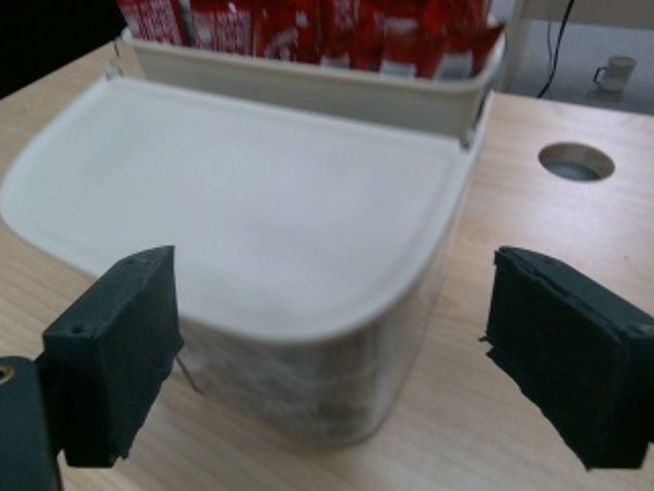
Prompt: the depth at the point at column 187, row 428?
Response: 20.6 cm

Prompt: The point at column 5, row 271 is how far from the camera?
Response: 28.3 cm

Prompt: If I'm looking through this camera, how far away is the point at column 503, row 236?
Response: 28.5 cm

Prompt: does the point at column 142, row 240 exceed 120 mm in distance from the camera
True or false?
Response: true

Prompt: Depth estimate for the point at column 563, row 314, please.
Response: 7.7 cm

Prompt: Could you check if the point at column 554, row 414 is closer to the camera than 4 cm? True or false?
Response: false

